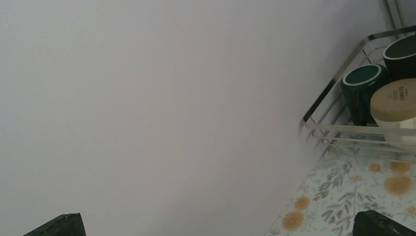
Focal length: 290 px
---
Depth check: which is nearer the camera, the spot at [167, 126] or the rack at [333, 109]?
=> The spot at [167, 126].
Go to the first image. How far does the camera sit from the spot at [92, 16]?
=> Approximately 0.34 m.
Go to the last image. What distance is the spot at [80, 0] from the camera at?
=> Approximately 0.33 m.
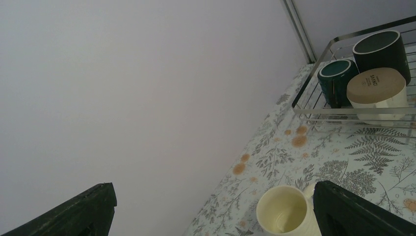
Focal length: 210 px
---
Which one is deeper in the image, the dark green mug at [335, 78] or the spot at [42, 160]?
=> The dark green mug at [335, 78].
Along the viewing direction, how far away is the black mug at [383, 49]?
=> Approximately 0.42 m.
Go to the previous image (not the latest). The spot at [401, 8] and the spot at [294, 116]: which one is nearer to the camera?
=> The spot at [294, 116].
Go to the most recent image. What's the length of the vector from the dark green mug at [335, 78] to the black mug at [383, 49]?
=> Approximately 0.10 m.
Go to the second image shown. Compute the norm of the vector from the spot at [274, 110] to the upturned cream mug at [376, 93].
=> Approximately 0.34 m.
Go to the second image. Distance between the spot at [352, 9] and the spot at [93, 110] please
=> Approximately 0.77 m.
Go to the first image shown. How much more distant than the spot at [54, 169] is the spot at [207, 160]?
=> Approximately 0.11 m.
